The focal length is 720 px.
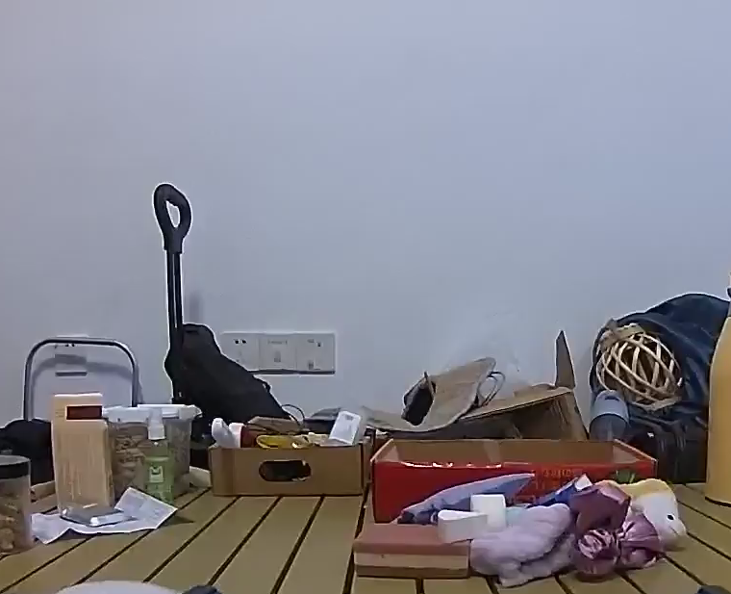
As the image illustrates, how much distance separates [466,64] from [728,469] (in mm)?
1185

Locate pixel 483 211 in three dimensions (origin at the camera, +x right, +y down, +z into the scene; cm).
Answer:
(26.6, -20.0, 163.5)

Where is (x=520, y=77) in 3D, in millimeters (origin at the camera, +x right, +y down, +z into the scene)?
(361, -544, 1671)

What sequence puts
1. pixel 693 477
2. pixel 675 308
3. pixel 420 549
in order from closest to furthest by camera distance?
1. pixel 420 549
2. pixel 693 477
3. pixel 675 308

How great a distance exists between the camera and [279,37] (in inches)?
66.82

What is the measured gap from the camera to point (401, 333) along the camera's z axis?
161.2cm

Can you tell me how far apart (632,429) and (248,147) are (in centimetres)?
106.5

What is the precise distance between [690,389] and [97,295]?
4.441 feet

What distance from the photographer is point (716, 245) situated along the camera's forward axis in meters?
1.61

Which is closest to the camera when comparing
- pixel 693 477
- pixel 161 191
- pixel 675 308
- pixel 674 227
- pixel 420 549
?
pixel 420 549

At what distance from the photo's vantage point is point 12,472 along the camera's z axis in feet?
2.17

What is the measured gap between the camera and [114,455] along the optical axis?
3.039ft

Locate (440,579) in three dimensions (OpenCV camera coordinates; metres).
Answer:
(0.060, 0.237, 0.571)

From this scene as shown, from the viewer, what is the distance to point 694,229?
1613 mm

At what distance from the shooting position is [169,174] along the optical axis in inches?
65.60

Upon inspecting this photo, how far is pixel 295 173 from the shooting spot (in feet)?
5.44

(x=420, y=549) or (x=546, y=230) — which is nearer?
(x=420, y=549)

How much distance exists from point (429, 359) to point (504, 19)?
0.87m

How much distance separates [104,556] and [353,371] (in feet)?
3.25

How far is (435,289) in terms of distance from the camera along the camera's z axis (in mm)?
1619

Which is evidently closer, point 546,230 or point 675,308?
point 675,308

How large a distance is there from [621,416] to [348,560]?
0.72 meters
